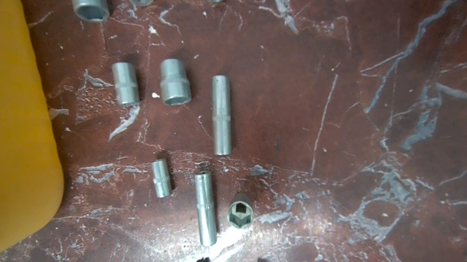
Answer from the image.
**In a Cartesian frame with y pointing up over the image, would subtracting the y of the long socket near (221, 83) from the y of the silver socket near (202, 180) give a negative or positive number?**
negative

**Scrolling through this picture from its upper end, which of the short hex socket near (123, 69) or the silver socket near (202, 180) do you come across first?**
the short hex socket

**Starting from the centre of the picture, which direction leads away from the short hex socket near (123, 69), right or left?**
right

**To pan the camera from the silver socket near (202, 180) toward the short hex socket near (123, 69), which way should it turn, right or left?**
left

